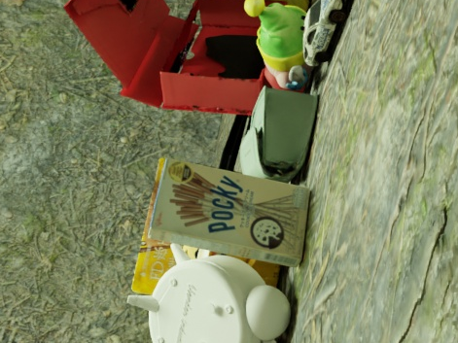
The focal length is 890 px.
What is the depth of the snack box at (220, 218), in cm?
87.7
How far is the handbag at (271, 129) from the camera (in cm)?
101.0
